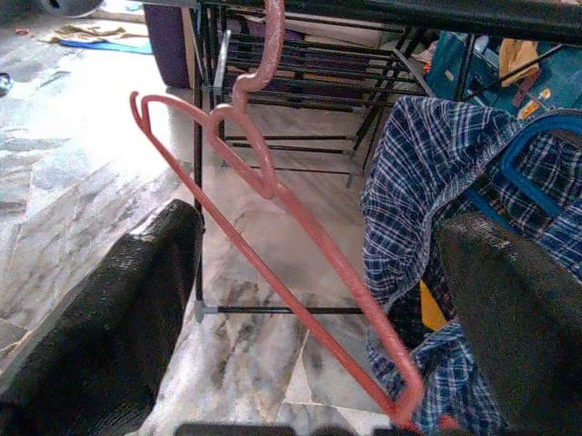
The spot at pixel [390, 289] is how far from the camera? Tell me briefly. Depth: 46.0 centimetres.
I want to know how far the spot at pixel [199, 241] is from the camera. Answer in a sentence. It's 10.0 centimetres away.
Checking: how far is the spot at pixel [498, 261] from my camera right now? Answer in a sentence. Its depth is about 7.7 centimetres.
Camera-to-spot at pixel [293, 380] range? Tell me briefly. Roughly 85.1 centimetres.
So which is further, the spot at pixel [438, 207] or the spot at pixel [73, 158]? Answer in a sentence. The spot at pixel [73, 158] lies farther out.
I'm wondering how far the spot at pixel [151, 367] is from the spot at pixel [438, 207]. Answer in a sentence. My estimate is 35.3 centimetres.
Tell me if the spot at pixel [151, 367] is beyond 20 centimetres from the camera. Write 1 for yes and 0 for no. 0
